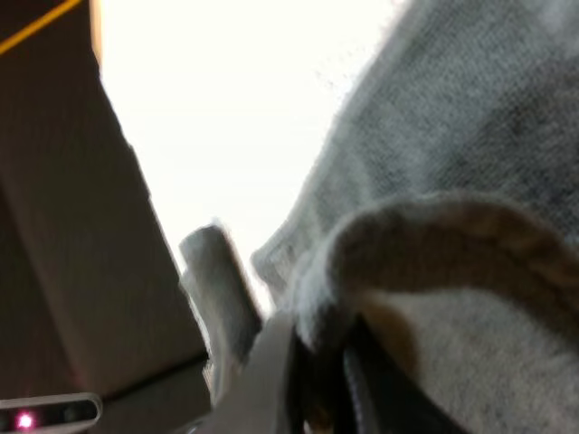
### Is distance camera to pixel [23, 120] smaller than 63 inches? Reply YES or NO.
YES

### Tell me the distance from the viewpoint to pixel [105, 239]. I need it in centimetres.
117.7 centimetres

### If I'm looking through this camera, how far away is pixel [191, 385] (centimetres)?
120.1 centimetres

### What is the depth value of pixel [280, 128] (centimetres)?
31.6 centimetres

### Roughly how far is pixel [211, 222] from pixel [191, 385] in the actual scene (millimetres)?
802 millimetres

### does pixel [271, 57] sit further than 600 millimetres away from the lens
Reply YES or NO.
NO

